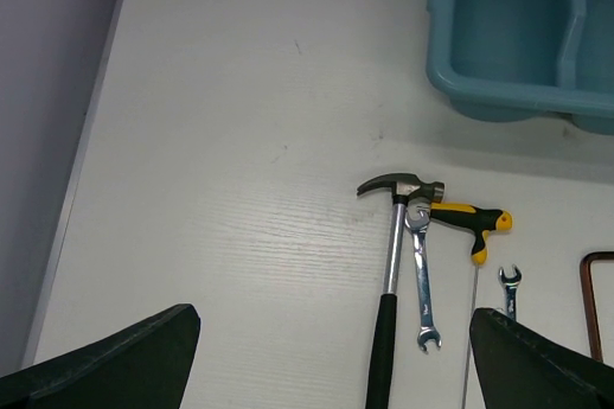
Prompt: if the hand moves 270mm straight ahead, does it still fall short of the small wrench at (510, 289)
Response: nope

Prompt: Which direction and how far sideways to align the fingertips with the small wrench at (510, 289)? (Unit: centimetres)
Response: 15.2cm to the right

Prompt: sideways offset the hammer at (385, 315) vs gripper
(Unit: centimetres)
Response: 3.5cm to the right

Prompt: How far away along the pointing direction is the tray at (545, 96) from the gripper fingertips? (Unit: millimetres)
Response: roughly 256mm

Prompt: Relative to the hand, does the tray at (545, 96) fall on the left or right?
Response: right

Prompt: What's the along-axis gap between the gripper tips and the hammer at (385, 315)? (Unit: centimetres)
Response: roughly 14.1cm

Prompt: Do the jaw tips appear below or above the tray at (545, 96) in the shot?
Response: below

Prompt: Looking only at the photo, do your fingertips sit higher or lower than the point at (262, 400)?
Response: higher

